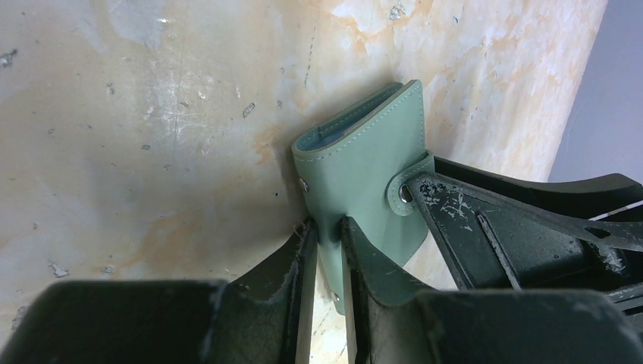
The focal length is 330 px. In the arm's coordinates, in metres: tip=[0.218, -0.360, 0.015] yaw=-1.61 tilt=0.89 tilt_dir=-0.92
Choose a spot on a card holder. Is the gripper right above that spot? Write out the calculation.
Card holder: pixel (364, 182)
Spot straight below the gripper: (326, 224)
Offset right in the image ≈ 0.015 m
Offset up in the image ≈ 0.020 m
Image right, in the arm's axes = (cos(yaw), sin(yaw)) = (cos(-1.61), sin(-1.61)) = (-0.039, -0.999)
Image up, in the arm's axes = (-sin(yaw), cos(yaw)) = (0.999, -0.039)
Move = offset right × image right + offset up × image up = 0.015 × (-0.039, -0.999) + 0.020 × (0.999, -0.039) = (0.019, -0.016) m
Goal = tip + move = (0.218, -0.360) + (0.019, -0.016) = (0.237, -0.376) m
Distance to move = √(0.019² + (-0.016)²) = 0.025 m
Lined up (within 0.02 m)? 0.025 ≥ 0.02, so no
